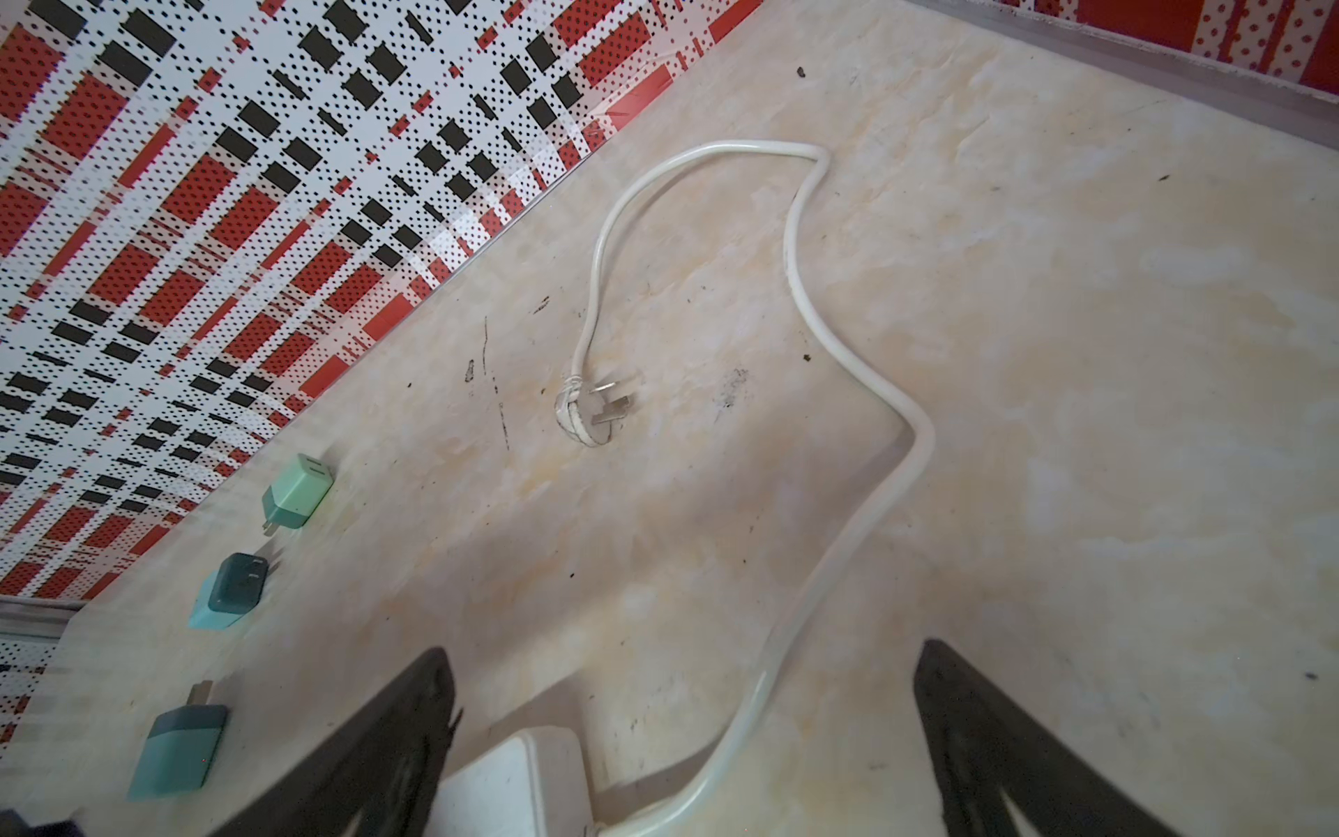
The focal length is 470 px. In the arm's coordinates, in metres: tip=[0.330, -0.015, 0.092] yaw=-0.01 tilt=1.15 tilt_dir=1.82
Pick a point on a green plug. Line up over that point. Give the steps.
Green plug: pixel (290, 501)
Going straight down, the gripper lands at: (798, 706)
Offset right in the image ≈ -0.390 m
Offset up in the image ≈ 0.147 m
Image right, in the arm's axes = (cos(yaw), sin(yaw)) = (cos(-0.01), sin(-0.01)) = (1.000, -0.010)
Image up, in the arm's axes = (-sin(yaw), cos(yaw)) = (0.010, 1.000)
Move = offset right × image right + offset up × image up = -0.390 × (1.000, -0.010) + 0.147 × (0.010, 1.000) = (-0.389, 0.151) m
New position = tip + move = (0.330, -0.015) + (-0.389, 0.151) = (-0.059, 0.136) m
Length of the move = √((-0.389)² + 0.151²) = 0.417 m
Lined up already (within 0.02 m)? 0.417 ≥ 0.02, so no
